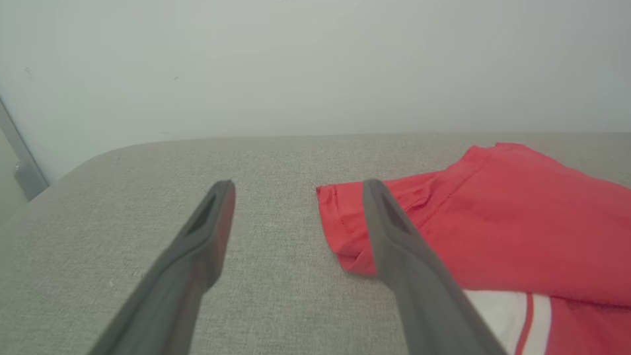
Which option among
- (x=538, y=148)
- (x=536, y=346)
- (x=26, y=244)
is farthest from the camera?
(x=538, y=148)

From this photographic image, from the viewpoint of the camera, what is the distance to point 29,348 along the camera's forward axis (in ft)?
0.652

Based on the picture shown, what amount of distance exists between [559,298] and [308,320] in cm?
14.5

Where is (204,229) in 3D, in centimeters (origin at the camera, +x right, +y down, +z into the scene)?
(-2.8, 1.3, 8.1)

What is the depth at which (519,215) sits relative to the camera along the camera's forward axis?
21.8 cm

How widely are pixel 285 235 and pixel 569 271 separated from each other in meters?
0.188

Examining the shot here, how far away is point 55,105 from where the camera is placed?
2.071 feet

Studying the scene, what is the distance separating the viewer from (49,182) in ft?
2.470

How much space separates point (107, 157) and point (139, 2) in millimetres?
269

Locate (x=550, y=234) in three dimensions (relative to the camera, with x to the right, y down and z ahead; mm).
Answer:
(149, 36, 205)

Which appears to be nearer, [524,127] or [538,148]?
[538,148]

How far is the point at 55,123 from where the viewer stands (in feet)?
2.157

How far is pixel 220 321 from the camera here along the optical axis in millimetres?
205

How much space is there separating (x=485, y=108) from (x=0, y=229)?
0.698 meters

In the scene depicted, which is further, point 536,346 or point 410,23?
point 410,23

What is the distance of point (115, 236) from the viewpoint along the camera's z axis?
0.281m

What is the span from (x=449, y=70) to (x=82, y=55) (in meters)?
0.657

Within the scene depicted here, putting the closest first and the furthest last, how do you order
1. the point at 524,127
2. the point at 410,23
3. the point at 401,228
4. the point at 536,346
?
the point at 401,228 → the point at 536,346 → the point at 410,23 → the point at 524,127

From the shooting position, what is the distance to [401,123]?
591 millimetres

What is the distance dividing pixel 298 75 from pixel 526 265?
46.0 centimetres

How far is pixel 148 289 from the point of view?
67 mm

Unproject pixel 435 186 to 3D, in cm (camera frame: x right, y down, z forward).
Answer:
(8.5, 0.6, 23.1)

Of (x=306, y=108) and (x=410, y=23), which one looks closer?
(x=410, y=23)
